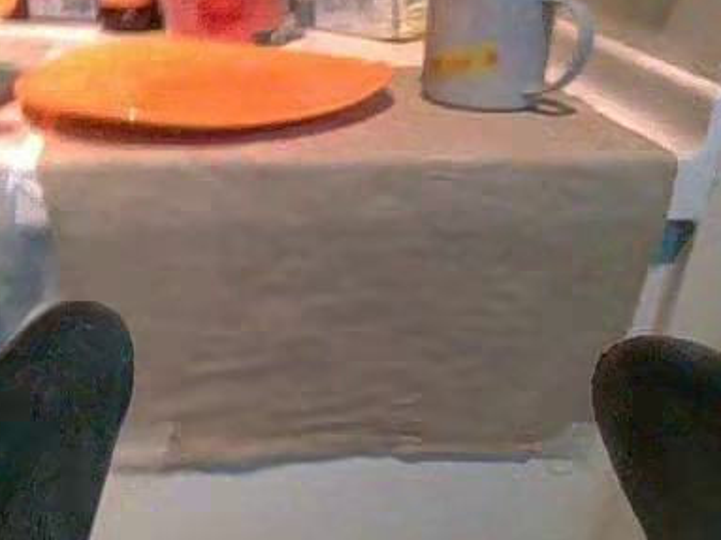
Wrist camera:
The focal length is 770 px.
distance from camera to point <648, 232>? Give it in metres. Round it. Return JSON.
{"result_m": 0.42}
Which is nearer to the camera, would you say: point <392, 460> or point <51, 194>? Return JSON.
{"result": "point <51, 194>"}
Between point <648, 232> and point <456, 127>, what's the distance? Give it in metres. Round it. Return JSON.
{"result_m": 0.12}
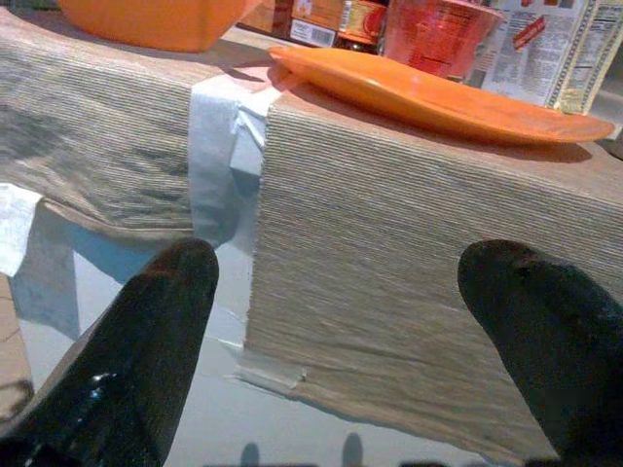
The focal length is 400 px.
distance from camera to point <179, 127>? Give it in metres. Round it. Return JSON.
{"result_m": 0.19}
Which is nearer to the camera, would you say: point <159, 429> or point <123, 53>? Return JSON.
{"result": "point <159, 429>"}
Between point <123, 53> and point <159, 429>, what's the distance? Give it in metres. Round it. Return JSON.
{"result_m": 0.21}
